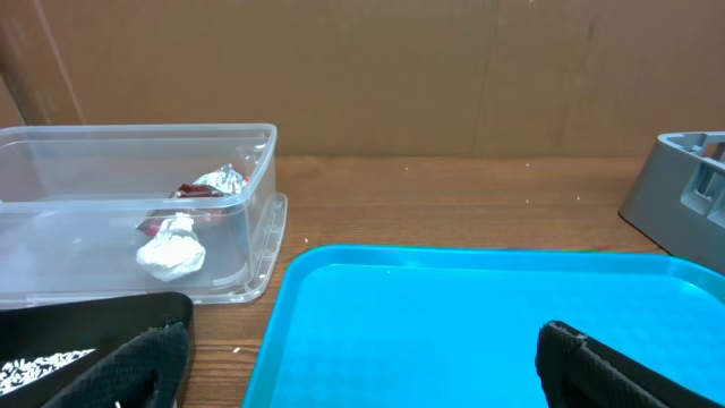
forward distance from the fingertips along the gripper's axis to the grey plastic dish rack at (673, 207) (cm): 28.0
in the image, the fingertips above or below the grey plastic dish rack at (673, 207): below
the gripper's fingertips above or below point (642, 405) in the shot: above
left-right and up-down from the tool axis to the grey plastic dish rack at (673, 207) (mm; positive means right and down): (+333, +102)
